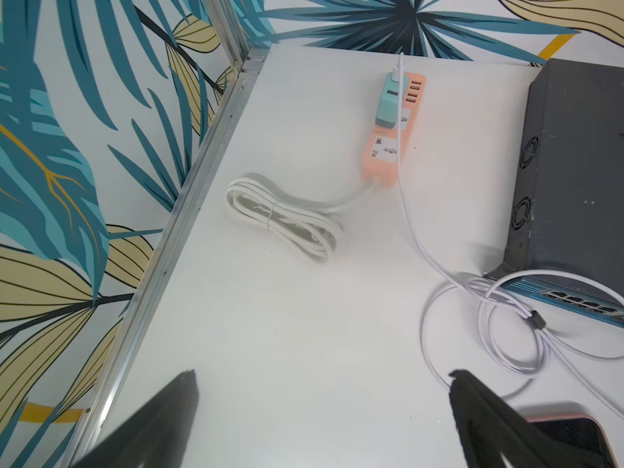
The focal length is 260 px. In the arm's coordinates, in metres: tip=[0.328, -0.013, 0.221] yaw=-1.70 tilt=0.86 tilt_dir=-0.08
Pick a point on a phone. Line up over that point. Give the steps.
Phone: pixel (577, 431)
Spot straight below the gripper: (335, 359)
Offset right in the picture ≈ 0.220 m
Offset up in the picture ≈ -0.056 m
Picture right, in the arm's axes = (cos(yaw), sin(yaw)) = (cos(-1.70), sin(-1.70)) = (-0.129, -0.992)
Picture up, in the arm's axes = (-sin(yaw), cos(yaw)) = (0.992, -0.129)
Move = offset right × picture right + offset up × picture up = 0.220 × (-0.129, -0.992) + (-0.056) × (0.992, -0.129) = (-0.084, -0.211) m
New position = tip + move = (0.328, -0.013) + (-0.084, -0.211) = (0.244, -0.224) m
Distance to move = √((-0.084)² + (-0.211)²) = 0.227 m
Lined up before the move (within 0.02 m)? 0.227 ≥ 0.02, so no
